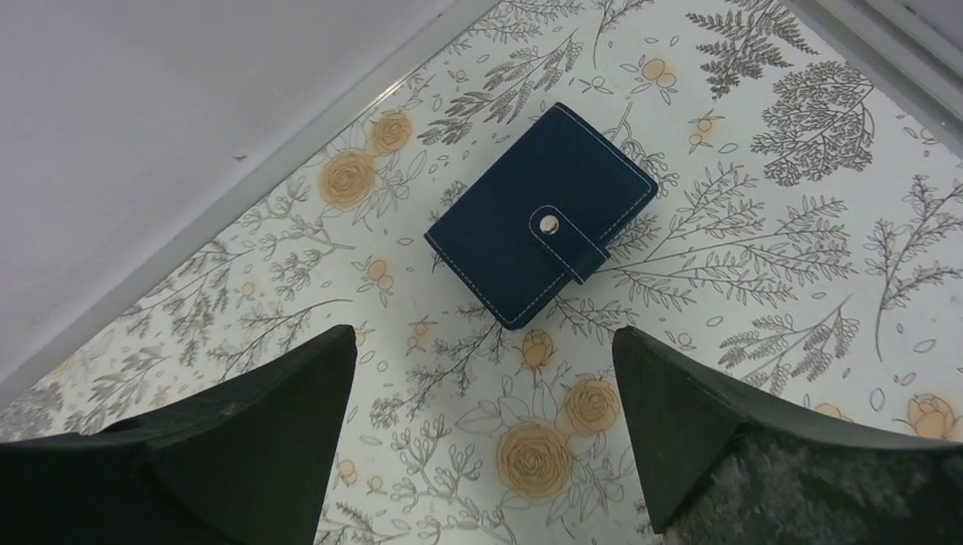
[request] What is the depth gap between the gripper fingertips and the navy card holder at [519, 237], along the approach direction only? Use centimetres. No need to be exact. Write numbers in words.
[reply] ten centimetres
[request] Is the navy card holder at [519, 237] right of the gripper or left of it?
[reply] right
